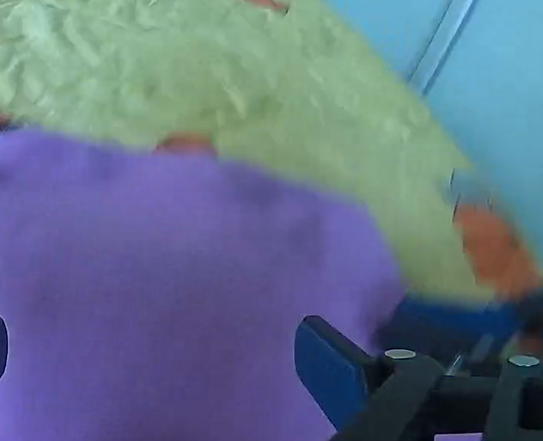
Question: Is distance camera to point <185, 115> smaller than 20 inches?
Answer: Yes.

Question: Estimate how far from the lens point <29, 371> is. Measure in inches.
Answer: Approximately 7.3 inches.

Question: Estimate how far point <216, 152> lies from point <42, 285> in the physical scene. Measure in inches.
Answer: Approximately 7.1 inches.

Question: Camera-to-point <42, 285> range (inches)?
Answer: Approximately 8.4 inches.

Question: Give me the range from the camera to point <216, 152>. Measure in inches.
Answer: Approximately 14.5 inches.

